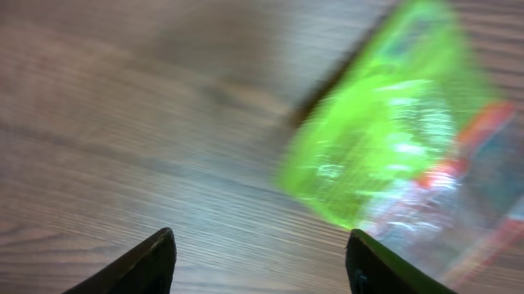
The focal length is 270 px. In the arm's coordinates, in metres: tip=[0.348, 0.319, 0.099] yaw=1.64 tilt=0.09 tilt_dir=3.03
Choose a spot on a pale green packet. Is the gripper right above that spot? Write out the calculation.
Pale green packet: pixel (412, 91)
Spot straight below the gripper: (258, 146)
Offset right in the picture ≈ 0.105 m
Offset up in the picture ≈ 0.041 m
Picture right, in the arm's axes = (cos(yaw), sin(yaw)) = (cos(1.64), sin(1.64)) = (-0.069, 0.998)
Picture up, in the arm's axes = (-sin(yaw), cos(yaw)) = (-0.998, -0.069)
Move = offset right × picture right + offset up × picture up = 0.105 × (-0.069, 0.998) + 0.041 × (-0.998, -0.069) = (-0.048, 0.102) m
Goal = tip + move = (0.348, 0.319) + (-0.048, 0.102) = (0.300, 0.421) m
Length of the move = √((-0.048)² + 0.102²) = 0.113 m
Lined up (within 0.02 m)? 0.113 ≥ 0.02, so no
